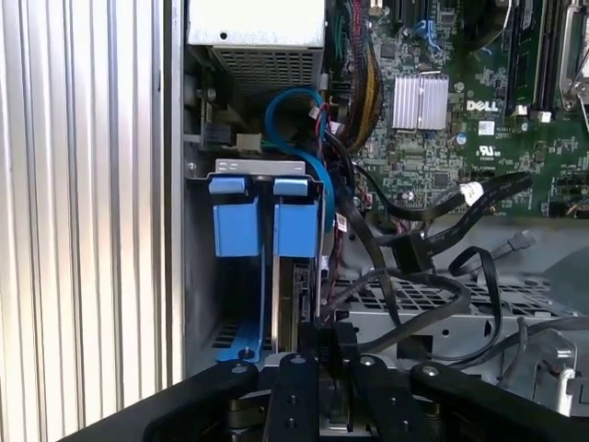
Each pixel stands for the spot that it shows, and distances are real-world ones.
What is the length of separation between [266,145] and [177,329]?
0.123 metres

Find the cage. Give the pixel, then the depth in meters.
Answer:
(198, 304), 0.217 meters

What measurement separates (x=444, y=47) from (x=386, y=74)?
52mm

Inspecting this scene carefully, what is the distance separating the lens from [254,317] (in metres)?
0.288

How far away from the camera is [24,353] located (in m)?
0.354

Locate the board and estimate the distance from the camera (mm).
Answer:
(442, 146), 306 mm

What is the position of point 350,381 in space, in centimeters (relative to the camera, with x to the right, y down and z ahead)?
(1.7, 4.9, 11.3)

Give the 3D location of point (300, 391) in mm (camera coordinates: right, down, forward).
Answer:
(1, 43, 93)

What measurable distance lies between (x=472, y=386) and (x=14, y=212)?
0.399 metres

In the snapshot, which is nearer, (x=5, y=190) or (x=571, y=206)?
(x=571, y=206)

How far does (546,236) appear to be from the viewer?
0.321 metres

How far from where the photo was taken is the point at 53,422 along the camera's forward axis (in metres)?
0.360

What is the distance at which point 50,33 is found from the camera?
12.69 inches

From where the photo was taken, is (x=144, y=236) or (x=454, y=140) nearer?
(x=454, y=140)

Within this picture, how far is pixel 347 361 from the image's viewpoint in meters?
0.119

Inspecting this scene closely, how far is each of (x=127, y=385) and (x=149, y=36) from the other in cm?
33.1

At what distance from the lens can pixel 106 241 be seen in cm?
34.1

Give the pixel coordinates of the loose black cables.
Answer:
(413, 248)

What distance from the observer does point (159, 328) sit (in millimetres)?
350

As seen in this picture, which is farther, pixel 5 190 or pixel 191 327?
pixel 5 190
